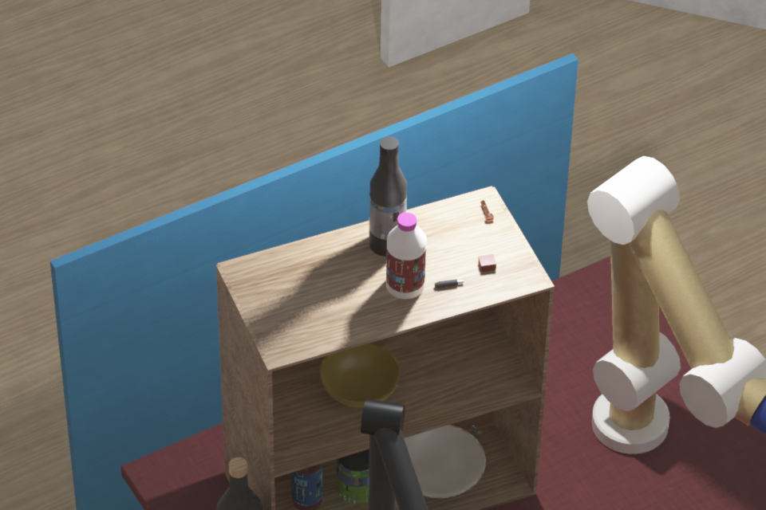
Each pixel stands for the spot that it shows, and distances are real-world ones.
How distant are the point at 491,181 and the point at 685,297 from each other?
773 millimetres

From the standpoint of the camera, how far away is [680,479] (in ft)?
16.37

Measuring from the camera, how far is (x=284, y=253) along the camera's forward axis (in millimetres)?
4613

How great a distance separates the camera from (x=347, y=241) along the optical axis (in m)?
4.63

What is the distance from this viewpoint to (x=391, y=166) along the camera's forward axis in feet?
14.70

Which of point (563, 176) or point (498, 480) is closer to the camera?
point (498, 480)

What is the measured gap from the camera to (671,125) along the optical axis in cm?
665.1

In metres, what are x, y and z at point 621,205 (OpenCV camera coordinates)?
(0.391, -0.081, 4.634)

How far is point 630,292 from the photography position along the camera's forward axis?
4.79 meters

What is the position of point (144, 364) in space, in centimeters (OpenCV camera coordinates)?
(-43.6, 20.0, 515.7)

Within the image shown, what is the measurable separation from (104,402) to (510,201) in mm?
876

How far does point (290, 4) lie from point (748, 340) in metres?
1.50

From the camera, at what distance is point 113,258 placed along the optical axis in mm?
4919

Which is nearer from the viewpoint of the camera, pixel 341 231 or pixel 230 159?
pixel 341 231

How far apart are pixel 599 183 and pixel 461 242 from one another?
1923mm

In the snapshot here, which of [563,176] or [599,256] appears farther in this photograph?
[599,256]

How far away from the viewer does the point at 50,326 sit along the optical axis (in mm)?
6191
